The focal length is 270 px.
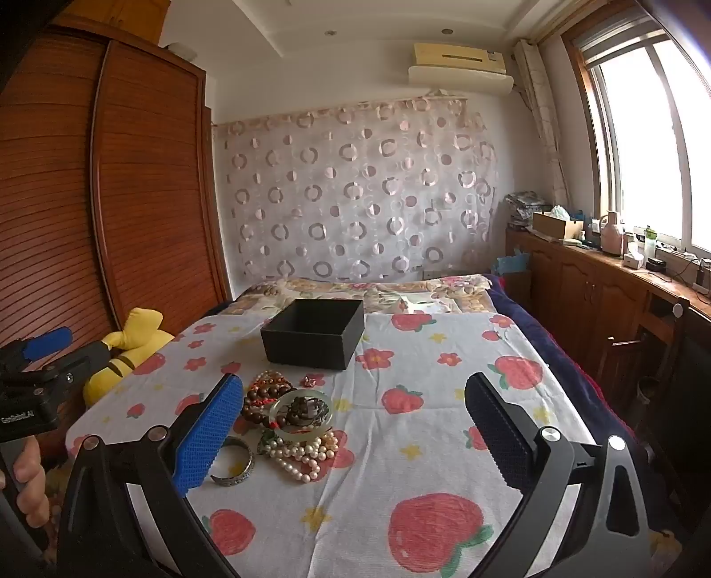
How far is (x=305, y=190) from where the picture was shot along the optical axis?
2.085 meters

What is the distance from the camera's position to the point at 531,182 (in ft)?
6.080

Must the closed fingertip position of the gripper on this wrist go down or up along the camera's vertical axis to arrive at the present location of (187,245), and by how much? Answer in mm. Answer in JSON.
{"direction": "up", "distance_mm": 299}

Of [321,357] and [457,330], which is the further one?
[457,330]

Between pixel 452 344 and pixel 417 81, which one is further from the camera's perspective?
pixel 417 81

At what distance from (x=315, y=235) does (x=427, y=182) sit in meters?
1.007

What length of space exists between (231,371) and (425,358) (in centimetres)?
29.5

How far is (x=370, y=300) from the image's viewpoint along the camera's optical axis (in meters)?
1.350

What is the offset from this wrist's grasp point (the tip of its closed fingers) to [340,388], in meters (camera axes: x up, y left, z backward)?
(-0.077, 0.019, -0.210)

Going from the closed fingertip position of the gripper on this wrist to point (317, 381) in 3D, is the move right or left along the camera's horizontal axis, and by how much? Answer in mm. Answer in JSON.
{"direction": "left", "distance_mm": 50}

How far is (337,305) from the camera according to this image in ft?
1.556

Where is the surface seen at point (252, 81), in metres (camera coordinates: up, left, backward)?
(1.968, 0.919, -1.757)

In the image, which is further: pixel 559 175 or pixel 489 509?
pixel 559 175

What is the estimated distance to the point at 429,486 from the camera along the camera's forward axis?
0.192m

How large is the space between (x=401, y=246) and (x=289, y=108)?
153.5 centimetres

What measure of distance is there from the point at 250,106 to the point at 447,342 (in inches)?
99.10

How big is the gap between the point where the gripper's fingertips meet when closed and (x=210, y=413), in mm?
72

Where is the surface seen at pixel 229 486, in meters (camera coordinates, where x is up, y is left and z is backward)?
(-0.177, 0.119, -0.196)

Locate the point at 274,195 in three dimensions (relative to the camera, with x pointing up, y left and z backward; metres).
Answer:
(0.871, 0.671, -2.118)

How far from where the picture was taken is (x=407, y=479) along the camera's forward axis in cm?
20.3

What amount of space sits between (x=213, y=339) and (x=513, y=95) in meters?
2.742

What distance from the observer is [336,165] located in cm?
199.3

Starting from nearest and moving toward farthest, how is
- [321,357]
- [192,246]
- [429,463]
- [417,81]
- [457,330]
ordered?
[429,463] → [321,357] → [457,330] → [192,246] → [417,81]

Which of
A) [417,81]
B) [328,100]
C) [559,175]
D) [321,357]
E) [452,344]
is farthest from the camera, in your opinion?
[328,100]

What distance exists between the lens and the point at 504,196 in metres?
1.934

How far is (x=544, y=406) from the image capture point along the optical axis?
25.0 cm

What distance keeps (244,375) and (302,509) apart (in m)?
0.236
